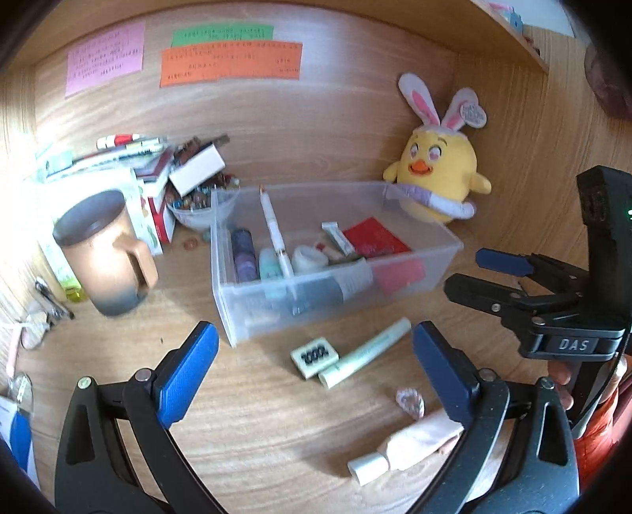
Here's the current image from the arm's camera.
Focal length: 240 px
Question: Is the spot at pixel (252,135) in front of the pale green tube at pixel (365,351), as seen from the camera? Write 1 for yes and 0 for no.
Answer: 0

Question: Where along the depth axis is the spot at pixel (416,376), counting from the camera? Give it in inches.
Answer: about 7.6 inches

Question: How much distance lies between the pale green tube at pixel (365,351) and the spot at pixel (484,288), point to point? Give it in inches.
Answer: about 4.7 inches

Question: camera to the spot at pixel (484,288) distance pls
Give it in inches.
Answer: about 4.5 inches

